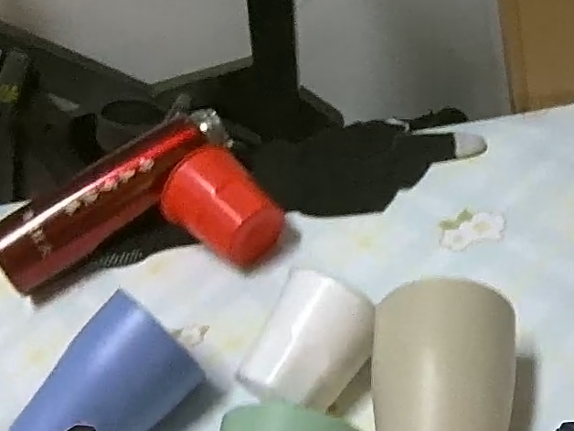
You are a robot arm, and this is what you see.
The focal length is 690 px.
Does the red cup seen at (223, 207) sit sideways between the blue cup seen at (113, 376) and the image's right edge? yes
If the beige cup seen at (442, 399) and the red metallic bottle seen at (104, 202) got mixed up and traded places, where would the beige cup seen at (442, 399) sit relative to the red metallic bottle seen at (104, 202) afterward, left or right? left
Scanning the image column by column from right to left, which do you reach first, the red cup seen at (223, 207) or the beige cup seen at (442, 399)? the beige cup
